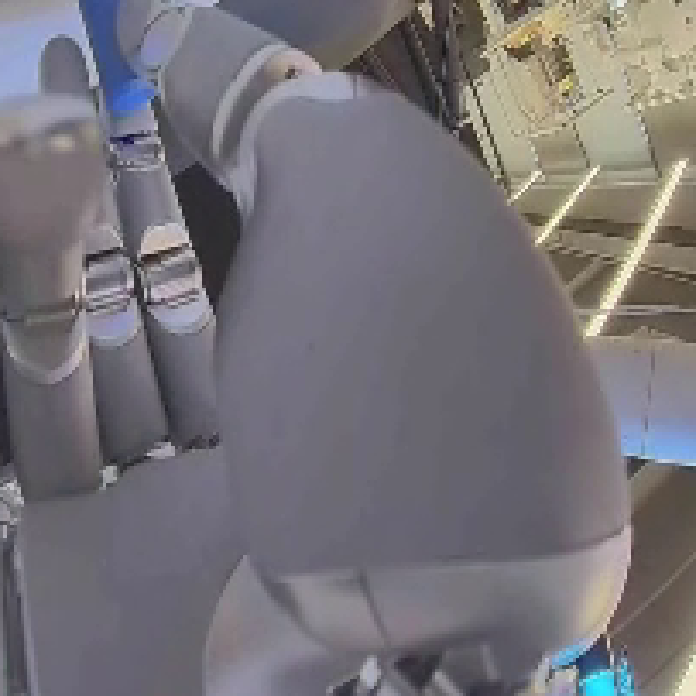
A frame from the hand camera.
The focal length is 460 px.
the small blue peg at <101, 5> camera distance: 3.6 in.
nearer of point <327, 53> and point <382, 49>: Point <327, 53>.
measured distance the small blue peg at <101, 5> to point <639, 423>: 19.4 in.
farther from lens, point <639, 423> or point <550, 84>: Point <550, 84>.
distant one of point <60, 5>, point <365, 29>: Point <365, 29>.
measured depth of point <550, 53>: 109.9 in.
